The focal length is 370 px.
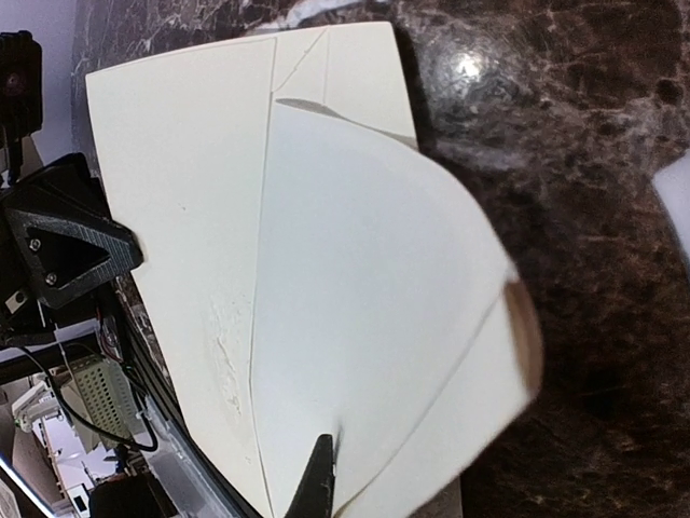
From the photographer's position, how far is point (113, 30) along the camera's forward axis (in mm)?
183

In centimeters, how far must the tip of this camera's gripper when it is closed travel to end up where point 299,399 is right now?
1.8

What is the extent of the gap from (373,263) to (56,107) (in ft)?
1.753

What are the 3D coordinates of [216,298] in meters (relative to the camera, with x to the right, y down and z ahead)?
(-0.042, 0.014, 0.127)

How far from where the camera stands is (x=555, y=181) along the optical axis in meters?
0.046

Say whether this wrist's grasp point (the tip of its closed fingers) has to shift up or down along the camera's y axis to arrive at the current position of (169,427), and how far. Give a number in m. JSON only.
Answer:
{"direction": "down", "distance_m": 0.092}

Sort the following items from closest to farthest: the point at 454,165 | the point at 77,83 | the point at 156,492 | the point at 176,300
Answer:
the point at 454,165 → the point at 176,300 → the point at 77,83 → the point at 156,492

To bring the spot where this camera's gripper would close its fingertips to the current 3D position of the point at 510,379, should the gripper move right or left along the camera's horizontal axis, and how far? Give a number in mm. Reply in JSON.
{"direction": "right", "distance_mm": 30}

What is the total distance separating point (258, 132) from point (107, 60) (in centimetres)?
21.4

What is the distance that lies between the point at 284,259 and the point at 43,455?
4.287m

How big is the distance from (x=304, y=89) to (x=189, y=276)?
9.5 centimetres

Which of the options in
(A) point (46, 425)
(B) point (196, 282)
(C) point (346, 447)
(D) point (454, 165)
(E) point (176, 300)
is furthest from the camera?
(A) point (46, 425)

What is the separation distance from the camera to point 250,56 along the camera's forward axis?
0.274ft

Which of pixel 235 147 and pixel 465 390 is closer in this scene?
pixel 465 390

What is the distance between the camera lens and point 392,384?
7.4 cm

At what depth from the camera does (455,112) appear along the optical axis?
0.054 m

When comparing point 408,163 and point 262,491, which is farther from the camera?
point 262,491

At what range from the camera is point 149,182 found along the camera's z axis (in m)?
0.147

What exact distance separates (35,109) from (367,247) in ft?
0.600

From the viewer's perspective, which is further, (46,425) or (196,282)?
(46,425)

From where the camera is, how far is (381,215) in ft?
0.217

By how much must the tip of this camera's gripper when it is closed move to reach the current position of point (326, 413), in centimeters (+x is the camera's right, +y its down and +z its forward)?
(-0.3, -1.0, 0.1)

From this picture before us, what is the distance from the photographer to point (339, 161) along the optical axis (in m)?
0.070

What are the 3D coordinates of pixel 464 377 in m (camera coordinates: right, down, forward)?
(0.023, 0.021, 0.062)

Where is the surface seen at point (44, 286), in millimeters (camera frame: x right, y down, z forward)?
(-149, 14, 149)

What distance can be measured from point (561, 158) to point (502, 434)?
51 mm

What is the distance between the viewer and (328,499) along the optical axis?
6.4cm
